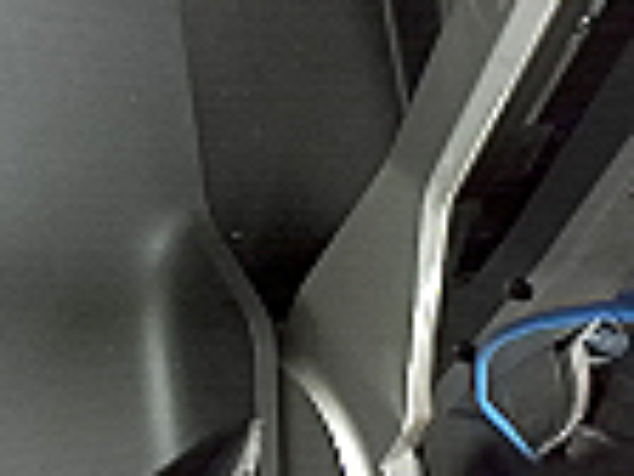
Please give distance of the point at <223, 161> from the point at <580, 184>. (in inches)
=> 7.3 in
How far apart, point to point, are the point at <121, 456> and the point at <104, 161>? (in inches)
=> 5.1 in
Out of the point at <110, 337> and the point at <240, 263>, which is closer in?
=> the point at <110, 337>
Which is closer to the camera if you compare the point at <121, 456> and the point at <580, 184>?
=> the point at <580, 184>
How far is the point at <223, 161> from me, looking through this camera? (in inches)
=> 11.1 in
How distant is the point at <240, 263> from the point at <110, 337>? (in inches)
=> 3.4 in
